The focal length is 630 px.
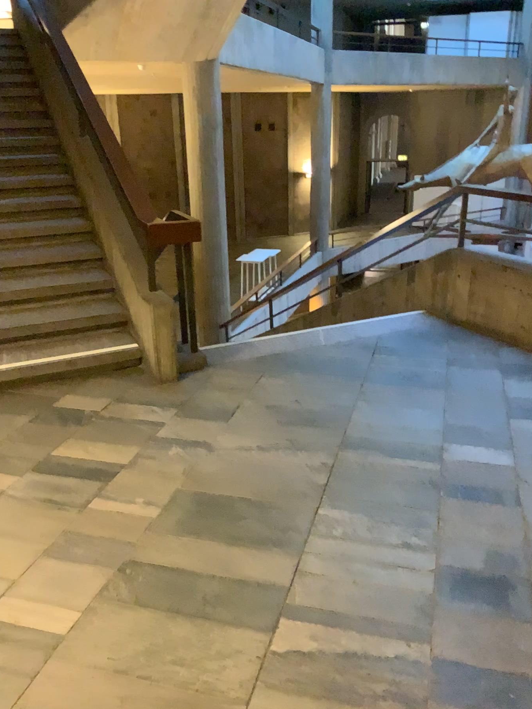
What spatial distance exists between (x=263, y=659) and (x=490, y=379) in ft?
7.59

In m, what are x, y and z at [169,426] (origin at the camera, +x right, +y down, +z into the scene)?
(-0.49, 0.36, 3.17)

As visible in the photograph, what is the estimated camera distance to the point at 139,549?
2.26 metres

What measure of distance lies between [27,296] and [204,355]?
4.12 feet

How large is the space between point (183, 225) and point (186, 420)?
1.11 meters

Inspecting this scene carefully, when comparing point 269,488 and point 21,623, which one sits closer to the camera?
point 21,623

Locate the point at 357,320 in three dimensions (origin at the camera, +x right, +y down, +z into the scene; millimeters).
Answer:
(691, -261, 4709)

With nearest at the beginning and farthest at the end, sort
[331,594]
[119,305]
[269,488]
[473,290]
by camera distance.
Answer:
[331,594] → [269,488] → [119,305] → [473,290]

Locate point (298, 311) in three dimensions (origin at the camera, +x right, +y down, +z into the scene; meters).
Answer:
(0.26, -0.35, 4.98)

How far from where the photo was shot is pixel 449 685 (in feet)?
5.55

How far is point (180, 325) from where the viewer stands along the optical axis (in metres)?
3.85

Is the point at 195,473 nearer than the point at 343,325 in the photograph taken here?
Yes

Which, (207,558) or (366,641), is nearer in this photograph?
(366,641)

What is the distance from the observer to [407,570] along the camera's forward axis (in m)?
2.11

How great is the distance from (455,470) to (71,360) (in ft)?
7.58

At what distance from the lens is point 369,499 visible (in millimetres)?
2513

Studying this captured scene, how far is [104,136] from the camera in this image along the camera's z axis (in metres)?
4.34

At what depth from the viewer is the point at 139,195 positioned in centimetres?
367

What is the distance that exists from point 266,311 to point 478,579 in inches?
122

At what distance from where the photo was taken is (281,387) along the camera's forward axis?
11.7 ft

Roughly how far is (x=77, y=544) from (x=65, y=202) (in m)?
3.27

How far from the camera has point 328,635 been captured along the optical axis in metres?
1.86

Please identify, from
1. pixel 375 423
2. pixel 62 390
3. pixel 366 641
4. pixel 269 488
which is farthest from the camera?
pixel 62 390
